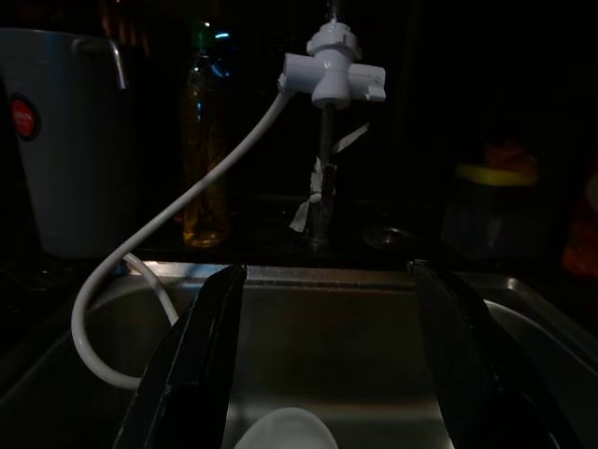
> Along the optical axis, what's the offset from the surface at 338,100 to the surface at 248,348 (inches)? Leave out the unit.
7.3
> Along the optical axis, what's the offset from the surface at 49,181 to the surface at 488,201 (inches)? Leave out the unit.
3.1
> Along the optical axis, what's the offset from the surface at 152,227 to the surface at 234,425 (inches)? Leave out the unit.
3.0
